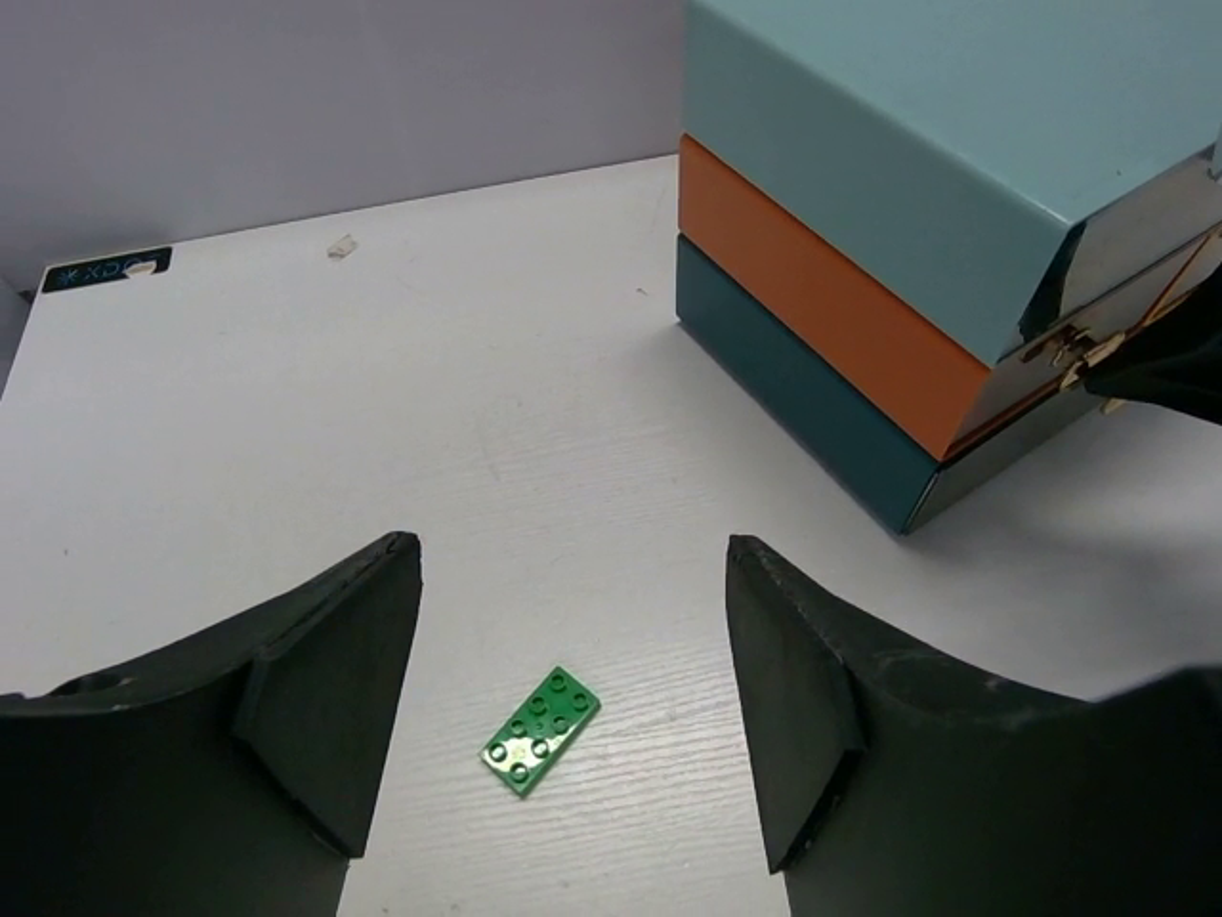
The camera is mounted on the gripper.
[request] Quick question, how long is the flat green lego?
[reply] Approx. 0.065 metres
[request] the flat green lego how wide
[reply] Approx. 0.034 metres
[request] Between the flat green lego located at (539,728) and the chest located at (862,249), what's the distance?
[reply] Approx. 0.294 metres
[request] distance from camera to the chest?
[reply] Approx. 0.356 metres
